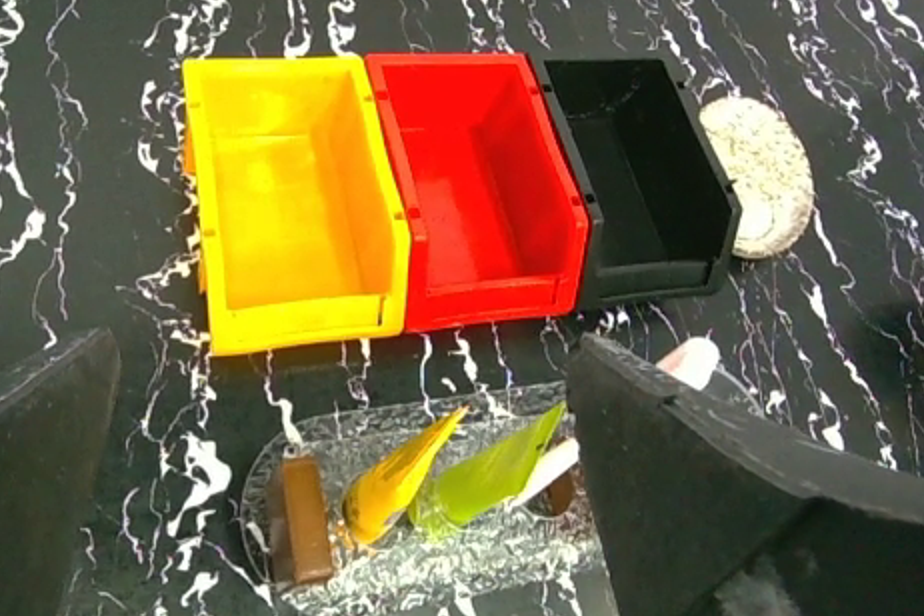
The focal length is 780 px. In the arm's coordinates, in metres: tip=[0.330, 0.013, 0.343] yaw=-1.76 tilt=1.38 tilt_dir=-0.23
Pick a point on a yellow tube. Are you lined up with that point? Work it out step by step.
Yellow tube: at (401, 479)
Spot straight below the gripper: (226, 567)
Error right in the image: about 0.061 m
Error up in the image: about 0.018 m
Image right, in the arm's axes = (cos(yaw), sin(yaw)) = (cos(-1.76), sin(-1.76)) = (-0.188, -0.982)
Image up, in the arm's axes = (-sin(yaw), cos(yaw)) = (0.982, -0.188)
Move = error right * image right + error up * image up = 0.061 * (-0.188, -0.982) + 0.018 * (0.982, -0.188) = (0.006, -0.063) m
Target = tip + move = (0.330, 0.013) + (0.006, -0.063) = (0.336, -0.050) m
Length of the move = sqrt(0.006^2 + (-0.063)^2) = 0.063 m
Lined up (within 0.02 m)? 0.063 >= 0.02, so no
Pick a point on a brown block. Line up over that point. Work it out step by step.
Brown block: at (301, 517)
Spot straight below the gripper: (226, 567)
Error right in the image: about 0.030 m
Error up in the image: about 0.014 m
Image right, in the arm's axes = (cos(yaw), sin(yaw)) = (cos(-1.76), sin(-1.76)) = (-0.188, -0.982)
Image up, in the arm's axes = (-sin(yaw), cos(yaw)) = (0.982, -0.188)
Move = error right * image right + error up * image up = 0.030 * (-0.188, -0.982) + 0.014 * (0.982, -0.188) = (0.008, -0.032) m
Target = tip + move = (0.330, 0.013) + (0.008, -0.032) = (0.338, -0.019) m
Length of the move = sqrt(0.008^2 + (-0.032)^2) = 0.033 m
Lined up to begin with (within 0.02 m)? 0.033 >= 0.02, so no
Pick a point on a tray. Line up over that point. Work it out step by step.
Tray: at (387, 585)
Spot straight below the gripper: (226, 567)
Error right in the image: about 0.092 m
Error up in the image: about -0.007 m
Image right, in the arm's axes = (cos(yaw), sin(yaw)) = (cos(-1.76), sin(-1.76)) = (-0.188, -0.982)
Image up, in the arm's axes = (-sin(yaw), cos(yaw)) = (0.982, -0.188)
Move = error right * image right + error up * image up = 0.092 * (-0.188, -0.982) + (-0.007) * (0.982, -0.188) = (-0.024, -0.089) m
Target = tip + move = (0.330, 0.013) + (-0.024, -0.089) = (0.306, -0.076) m
Length of the move = sqrt((-0.024)^2 + (-0.089)^2) = 0.092 m
Lined up to begin with (within 0.02 m)? 0.092 >= 0.02, so no
